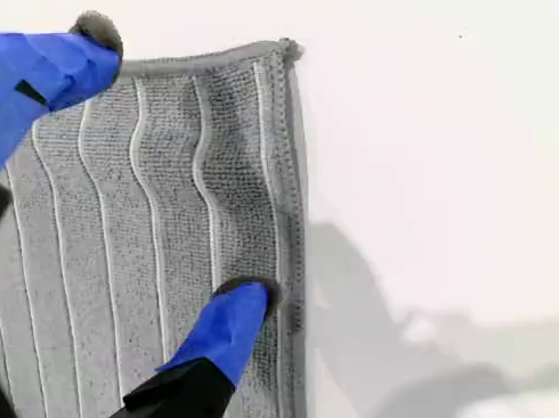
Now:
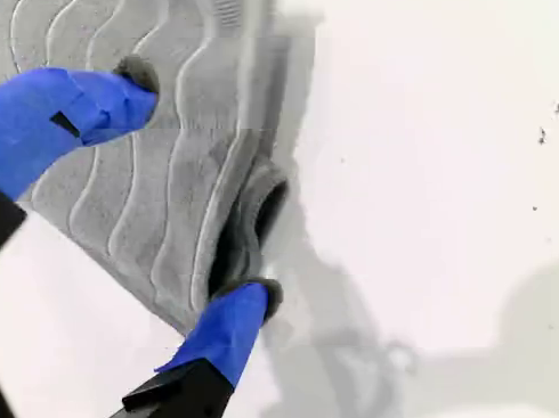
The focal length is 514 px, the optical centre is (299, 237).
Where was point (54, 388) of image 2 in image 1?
out of view
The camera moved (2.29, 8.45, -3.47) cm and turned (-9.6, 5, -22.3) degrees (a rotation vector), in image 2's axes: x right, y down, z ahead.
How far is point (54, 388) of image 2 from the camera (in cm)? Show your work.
Same point in image 1: out of view, so can't triangulate
Depth by eye ≈ 25.6 cm
